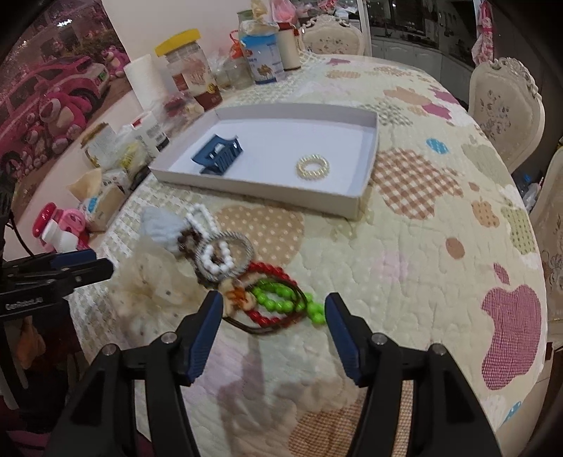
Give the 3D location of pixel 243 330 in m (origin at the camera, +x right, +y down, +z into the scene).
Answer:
(-0.024, 0.080, 0.177)

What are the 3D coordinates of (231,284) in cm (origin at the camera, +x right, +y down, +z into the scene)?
(-3.5, 3.9, 18.5)

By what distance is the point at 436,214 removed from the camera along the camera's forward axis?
0.620 feet

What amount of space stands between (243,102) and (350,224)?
45.1 centimetres

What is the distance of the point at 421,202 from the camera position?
0.20 metres

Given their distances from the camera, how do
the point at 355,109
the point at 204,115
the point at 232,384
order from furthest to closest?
the point at 204,115 → the point at 355,109 → the point at 232,384

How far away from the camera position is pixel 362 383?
0.06m

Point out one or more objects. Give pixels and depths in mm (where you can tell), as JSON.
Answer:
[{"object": "blue clip", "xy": [218, 155], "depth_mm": 280}, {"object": "bead bracelets", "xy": [278, 302]}]

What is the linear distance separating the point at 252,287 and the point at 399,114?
402 millimetres

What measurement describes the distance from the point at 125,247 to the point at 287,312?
0.26m

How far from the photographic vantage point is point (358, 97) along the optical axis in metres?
0.37

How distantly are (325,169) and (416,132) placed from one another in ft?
0.69

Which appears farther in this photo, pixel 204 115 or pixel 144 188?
pixel 204 115

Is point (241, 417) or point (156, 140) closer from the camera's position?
point (241, 417)

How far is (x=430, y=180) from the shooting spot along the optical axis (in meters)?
0.21

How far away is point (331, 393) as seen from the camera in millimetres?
132

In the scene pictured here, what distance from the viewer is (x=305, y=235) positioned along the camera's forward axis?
0.706 ft

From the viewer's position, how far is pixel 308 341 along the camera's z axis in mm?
161
